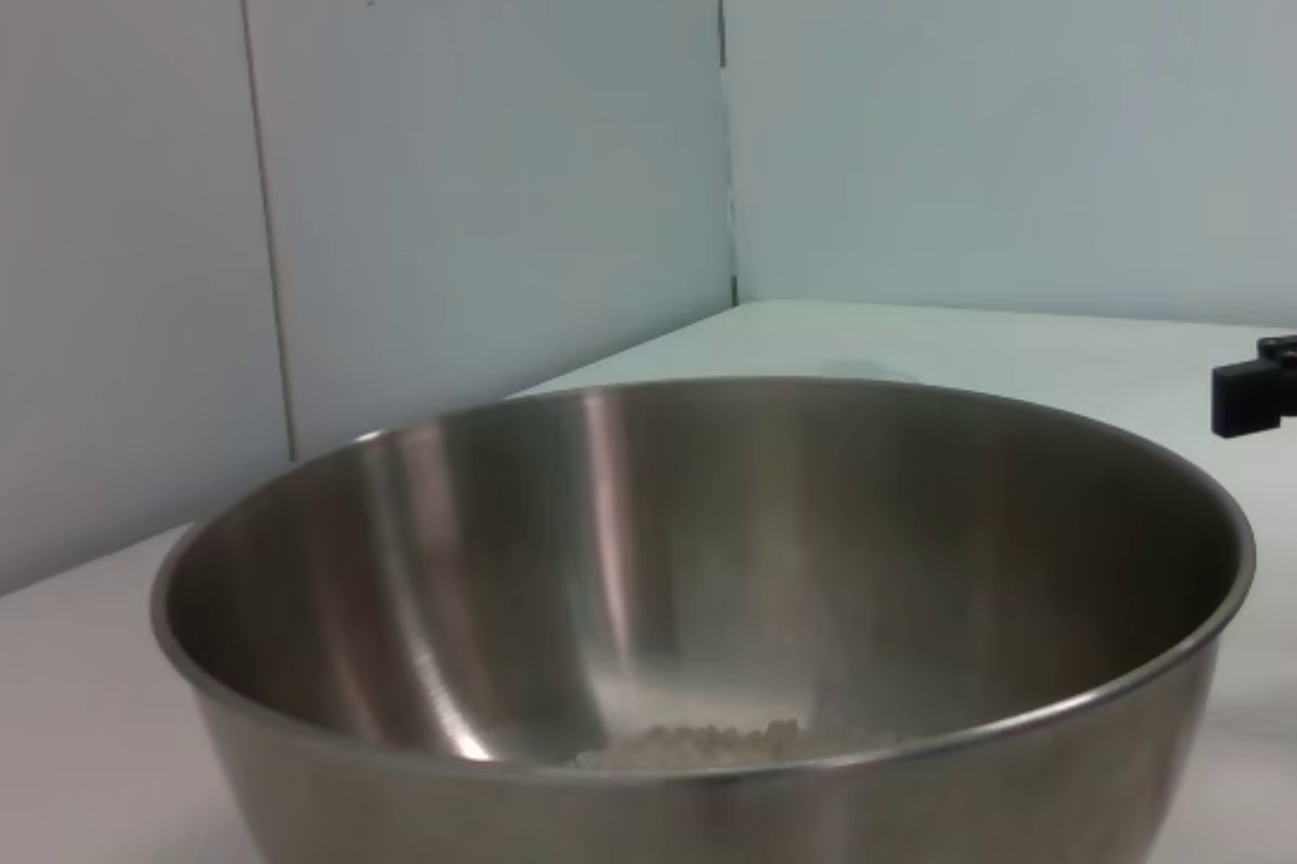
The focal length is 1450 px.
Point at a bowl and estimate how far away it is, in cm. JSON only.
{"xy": [625, 532], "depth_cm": 40.8}
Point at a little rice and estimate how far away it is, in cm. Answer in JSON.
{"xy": [695, 747], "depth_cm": 38.5}
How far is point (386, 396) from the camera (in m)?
0.720
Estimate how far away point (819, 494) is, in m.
0.405
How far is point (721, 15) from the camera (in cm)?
98.3
